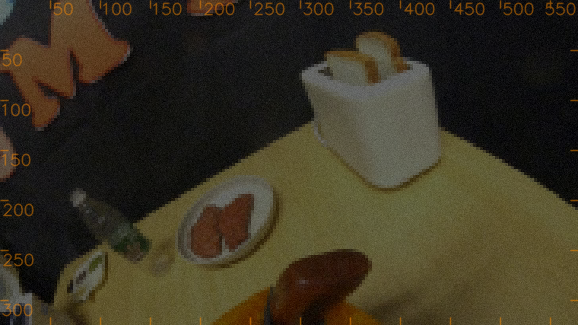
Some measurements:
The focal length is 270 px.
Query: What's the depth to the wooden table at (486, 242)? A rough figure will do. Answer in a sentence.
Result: I'd say 216 mm.
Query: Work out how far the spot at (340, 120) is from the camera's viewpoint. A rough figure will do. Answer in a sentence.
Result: Its depth is about 334 mm.
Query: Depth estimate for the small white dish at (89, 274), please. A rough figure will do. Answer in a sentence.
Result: It's about 480 mm away.
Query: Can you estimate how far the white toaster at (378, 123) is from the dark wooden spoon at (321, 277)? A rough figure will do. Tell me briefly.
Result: Close to 232 mm.
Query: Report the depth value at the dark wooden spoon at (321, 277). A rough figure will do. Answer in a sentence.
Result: It's roughly 82 mm from the lens.
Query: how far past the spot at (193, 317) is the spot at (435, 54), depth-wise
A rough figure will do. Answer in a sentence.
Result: It's 343 mm deeper.
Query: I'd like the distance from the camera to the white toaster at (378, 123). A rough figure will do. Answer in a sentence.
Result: The camera is 276 mm from the white toaster at (378, 123).
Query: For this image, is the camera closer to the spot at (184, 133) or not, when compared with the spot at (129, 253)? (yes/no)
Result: no
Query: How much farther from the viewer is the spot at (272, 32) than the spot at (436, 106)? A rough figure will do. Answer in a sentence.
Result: The spot at (272, 32) is 265 mm farther back.
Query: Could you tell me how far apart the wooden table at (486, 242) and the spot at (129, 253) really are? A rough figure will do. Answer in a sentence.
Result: I get 511 mm.
